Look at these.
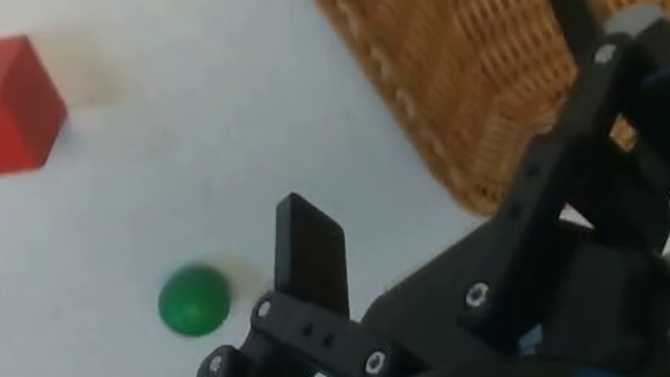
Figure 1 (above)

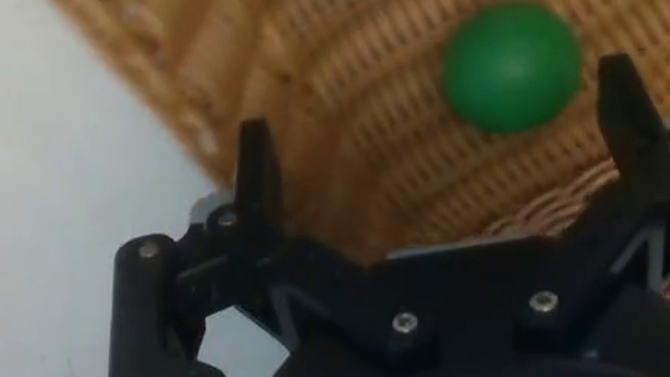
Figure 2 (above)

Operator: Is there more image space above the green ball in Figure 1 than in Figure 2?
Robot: Yes.
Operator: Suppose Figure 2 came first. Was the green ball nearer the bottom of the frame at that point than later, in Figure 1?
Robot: No.
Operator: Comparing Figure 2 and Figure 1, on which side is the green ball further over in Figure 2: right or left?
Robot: Right.
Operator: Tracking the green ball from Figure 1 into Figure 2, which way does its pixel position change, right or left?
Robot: Right.
